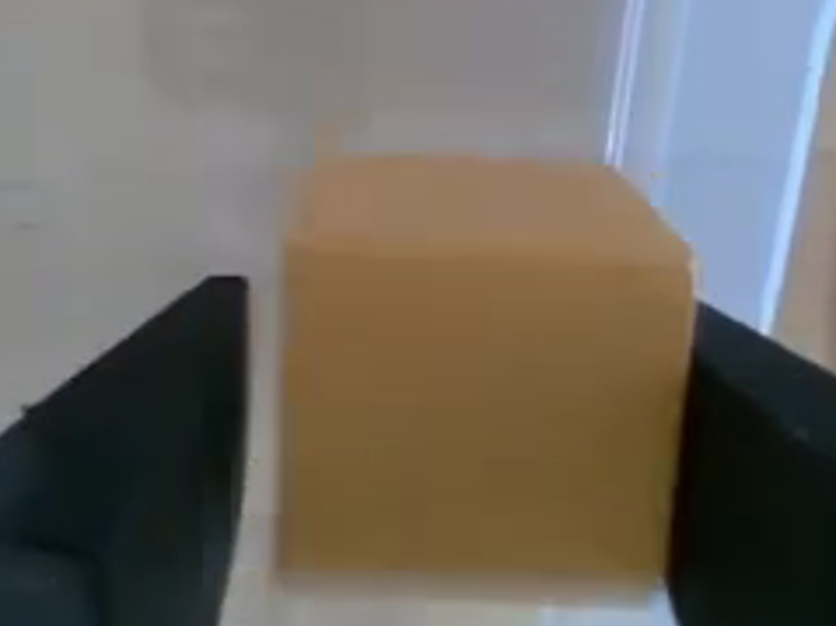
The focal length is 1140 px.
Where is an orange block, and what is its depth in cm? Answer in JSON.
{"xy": [470, 368], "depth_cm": 8.6}
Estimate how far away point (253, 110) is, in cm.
18.3
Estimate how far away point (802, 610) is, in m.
0.07
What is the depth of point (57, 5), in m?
0.18
